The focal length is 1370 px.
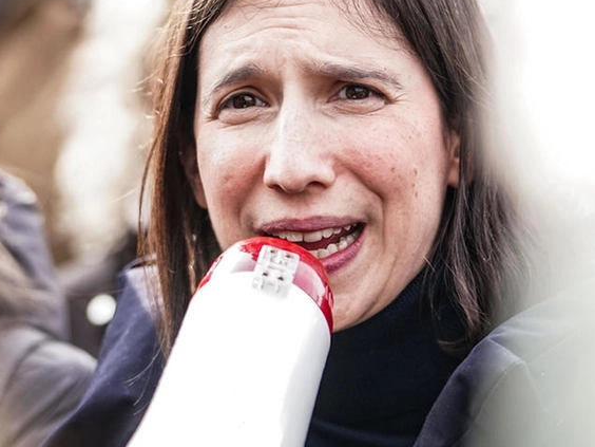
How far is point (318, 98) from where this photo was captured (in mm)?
2360

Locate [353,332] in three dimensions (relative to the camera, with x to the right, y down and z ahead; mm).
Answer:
(101, 195, 2479)

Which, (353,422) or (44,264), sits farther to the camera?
(44,264)

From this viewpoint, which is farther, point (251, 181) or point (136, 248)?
point (136, 248)

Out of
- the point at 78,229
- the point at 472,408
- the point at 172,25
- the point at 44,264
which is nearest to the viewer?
the point at 472,408

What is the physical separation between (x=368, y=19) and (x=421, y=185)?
303mm

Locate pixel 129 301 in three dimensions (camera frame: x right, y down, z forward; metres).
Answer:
(-0.35, 0.16, 2.85)

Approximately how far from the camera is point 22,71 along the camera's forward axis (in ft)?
15.7

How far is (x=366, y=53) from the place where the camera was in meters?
2.35

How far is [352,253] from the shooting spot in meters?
2.37

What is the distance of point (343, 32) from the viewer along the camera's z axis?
7.71 feet

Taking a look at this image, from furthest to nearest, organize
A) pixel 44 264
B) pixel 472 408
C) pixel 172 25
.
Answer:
pixel 44 264 > pixel 172 25 > pixel 472 408

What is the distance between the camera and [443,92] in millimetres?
2465

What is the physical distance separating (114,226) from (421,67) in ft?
5.39

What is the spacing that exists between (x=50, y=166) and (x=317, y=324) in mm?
2689

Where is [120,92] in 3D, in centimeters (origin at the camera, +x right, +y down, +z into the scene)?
(-51, -37, 390)

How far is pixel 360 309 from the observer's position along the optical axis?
7.77ft

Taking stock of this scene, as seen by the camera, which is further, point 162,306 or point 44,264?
point 44,264

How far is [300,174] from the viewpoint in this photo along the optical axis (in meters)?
2.27

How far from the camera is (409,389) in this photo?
2.45 m

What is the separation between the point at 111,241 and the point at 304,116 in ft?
5.43

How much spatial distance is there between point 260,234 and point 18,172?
2389mm

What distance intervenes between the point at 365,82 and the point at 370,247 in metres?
0.28
